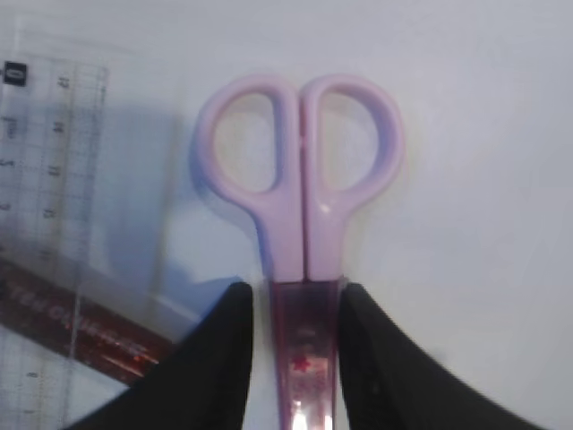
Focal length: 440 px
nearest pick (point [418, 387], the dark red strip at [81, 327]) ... point [418, 387]
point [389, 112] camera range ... 10.2 centimeters
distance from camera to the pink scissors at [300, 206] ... 10.2 centimeters
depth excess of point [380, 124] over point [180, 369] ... 2.4 centimeters
